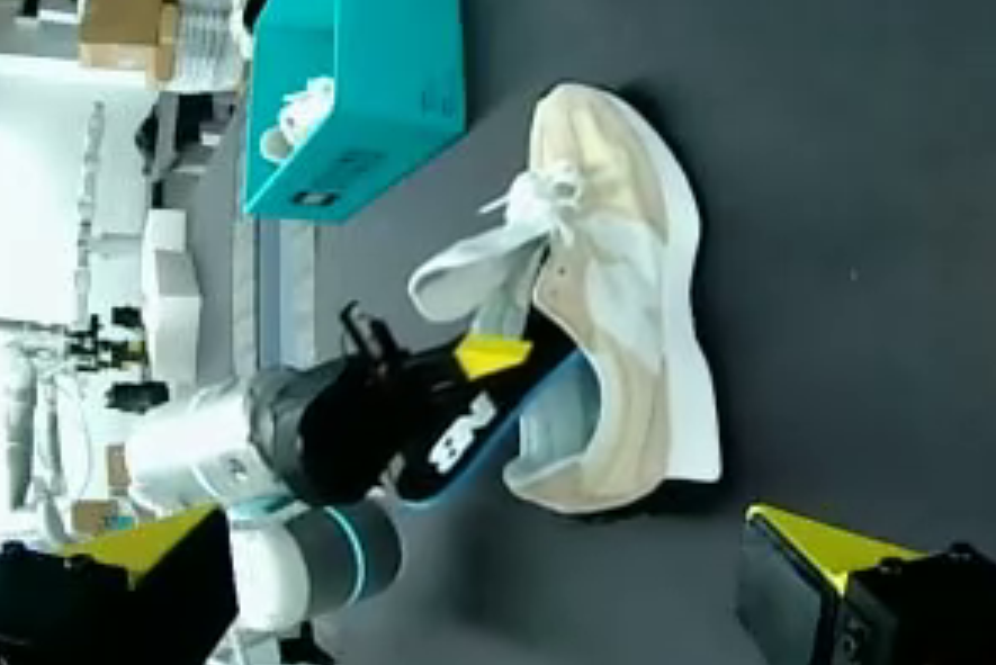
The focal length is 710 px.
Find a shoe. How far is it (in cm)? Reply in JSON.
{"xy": [595, 241], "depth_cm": 40.6}
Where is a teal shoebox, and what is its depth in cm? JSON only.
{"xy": [362, 11], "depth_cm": 64.6}
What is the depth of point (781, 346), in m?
0.371
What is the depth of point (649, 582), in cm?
43.9
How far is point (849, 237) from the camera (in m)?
0.338
